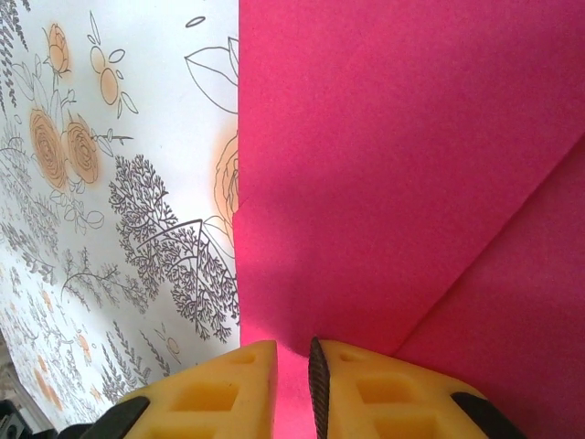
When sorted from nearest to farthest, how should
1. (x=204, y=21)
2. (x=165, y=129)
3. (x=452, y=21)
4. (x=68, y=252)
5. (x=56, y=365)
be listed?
(x=452, y=21) → (x=204, y=21) → (x=165, y=129) → (x=68, y=252) → (x=56, y=365)

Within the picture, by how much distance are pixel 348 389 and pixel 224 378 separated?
0.079 feet

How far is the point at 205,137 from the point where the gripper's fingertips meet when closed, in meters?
0.064

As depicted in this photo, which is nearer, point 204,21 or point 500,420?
point 500,420

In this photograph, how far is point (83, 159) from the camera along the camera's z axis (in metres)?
0.152

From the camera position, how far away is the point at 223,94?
8.9 cm

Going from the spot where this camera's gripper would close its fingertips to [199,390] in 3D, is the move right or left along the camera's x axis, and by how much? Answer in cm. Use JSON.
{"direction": "left", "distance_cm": 2.0}

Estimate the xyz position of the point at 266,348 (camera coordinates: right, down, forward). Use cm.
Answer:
(-0.7, 3.0, 8.2)

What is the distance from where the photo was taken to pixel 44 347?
0.319 m

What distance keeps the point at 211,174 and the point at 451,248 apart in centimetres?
6.6

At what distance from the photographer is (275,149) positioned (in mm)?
81

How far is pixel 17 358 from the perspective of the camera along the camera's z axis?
43.9 centimetres

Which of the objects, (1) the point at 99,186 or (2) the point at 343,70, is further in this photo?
(1) the point at 99,186

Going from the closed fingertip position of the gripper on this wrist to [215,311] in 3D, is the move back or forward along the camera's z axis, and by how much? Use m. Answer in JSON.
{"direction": "forward", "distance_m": 0.026}

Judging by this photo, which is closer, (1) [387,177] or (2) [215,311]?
(1) [387,177]

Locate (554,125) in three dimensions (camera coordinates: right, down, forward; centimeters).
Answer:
(3.5, -1.3, 4.8)

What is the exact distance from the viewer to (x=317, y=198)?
0.250 feet

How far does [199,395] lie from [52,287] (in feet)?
0.754

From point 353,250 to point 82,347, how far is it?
0.240 meters

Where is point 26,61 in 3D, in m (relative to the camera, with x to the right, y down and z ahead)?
(-0.123, -0.072, 0.161)

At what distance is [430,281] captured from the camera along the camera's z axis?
65 millimetres

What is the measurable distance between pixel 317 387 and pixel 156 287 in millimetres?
84

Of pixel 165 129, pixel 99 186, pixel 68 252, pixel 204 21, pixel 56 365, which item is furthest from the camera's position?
pixel 56 365

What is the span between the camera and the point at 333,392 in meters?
0.065

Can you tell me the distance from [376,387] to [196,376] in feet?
0.117

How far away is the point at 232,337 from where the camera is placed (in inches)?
4.62

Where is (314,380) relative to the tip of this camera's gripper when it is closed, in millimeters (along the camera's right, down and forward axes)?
(4, 5, -4)
